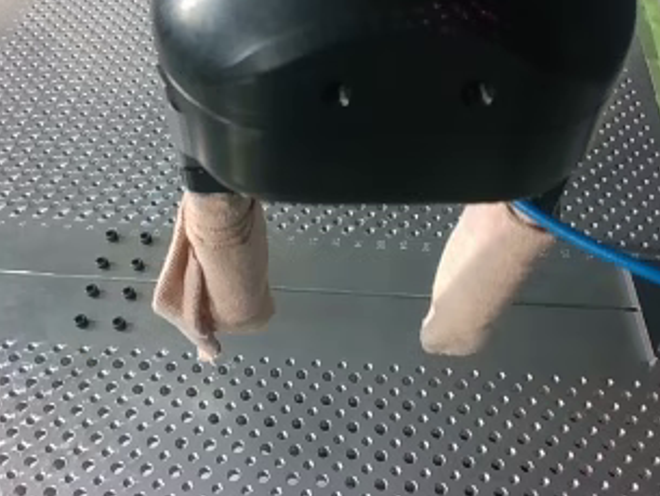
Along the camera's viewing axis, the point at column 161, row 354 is 50.4 centimeters out.
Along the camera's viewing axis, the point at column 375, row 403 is 48.0 centimeters out.
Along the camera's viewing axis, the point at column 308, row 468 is 44.8 centimeters out.
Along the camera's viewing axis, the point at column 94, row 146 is 65.6 centimeters out.
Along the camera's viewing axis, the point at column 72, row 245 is 57.1 centimeters out.
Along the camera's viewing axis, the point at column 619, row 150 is 66.5 centimeters out.
